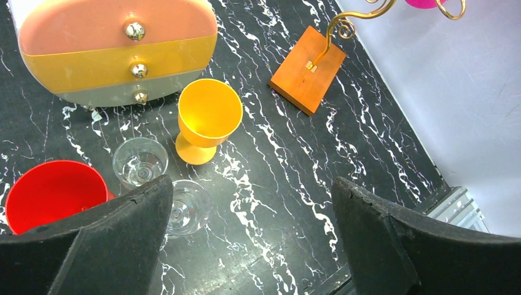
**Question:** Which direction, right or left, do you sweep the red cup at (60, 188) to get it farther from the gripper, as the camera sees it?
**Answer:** left

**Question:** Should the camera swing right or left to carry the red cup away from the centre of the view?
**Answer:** right

